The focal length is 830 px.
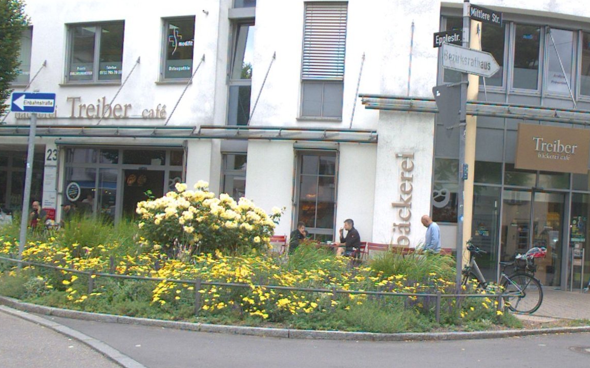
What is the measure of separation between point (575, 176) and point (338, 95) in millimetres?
6050

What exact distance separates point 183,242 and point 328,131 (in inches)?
257

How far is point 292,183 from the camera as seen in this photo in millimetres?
19903

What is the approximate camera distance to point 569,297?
1735 cm

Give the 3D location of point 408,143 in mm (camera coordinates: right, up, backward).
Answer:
(2618, 882, -18903)

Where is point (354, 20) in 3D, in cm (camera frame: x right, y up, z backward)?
(140, 370, -1959)

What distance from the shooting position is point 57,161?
23307 mm

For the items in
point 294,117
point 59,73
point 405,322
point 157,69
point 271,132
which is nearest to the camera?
point 405,322

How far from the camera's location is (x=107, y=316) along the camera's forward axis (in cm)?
980

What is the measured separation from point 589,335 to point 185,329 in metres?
5.52

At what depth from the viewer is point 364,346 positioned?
889 centimetres

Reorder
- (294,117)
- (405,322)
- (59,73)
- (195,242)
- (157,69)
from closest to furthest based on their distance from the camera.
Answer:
1. (405,322)
2. (195,242)
3. (294,117)
4. (157,69)
5. (59,73)

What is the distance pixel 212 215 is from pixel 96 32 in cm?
1452

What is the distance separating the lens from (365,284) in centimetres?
1128

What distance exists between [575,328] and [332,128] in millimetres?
8108

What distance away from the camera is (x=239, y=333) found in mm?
9228

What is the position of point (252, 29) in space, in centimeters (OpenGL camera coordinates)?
(-117, 406, -2310)

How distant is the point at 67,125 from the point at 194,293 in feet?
40.4

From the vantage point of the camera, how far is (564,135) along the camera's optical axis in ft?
61.8

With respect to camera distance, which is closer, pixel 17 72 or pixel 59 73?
pixel 17 72

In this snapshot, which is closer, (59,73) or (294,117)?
(294,117)

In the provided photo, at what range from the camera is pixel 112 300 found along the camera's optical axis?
10.3m
